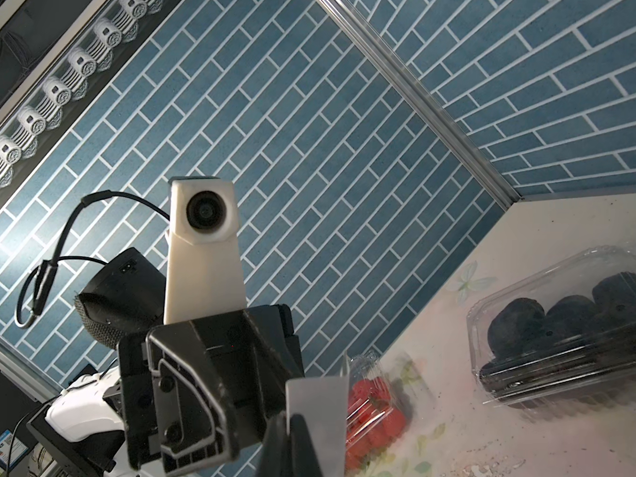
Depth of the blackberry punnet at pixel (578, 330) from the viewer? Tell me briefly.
Maybe 14.6 inches.
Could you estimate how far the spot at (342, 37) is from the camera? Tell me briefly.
29.0 inches or so.
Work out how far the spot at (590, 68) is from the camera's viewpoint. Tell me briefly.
19.9 inches.
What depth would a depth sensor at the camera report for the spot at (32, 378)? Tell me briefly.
Somewhere near 24.2 inches.
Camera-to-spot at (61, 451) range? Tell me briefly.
13.8 inches, roughly.
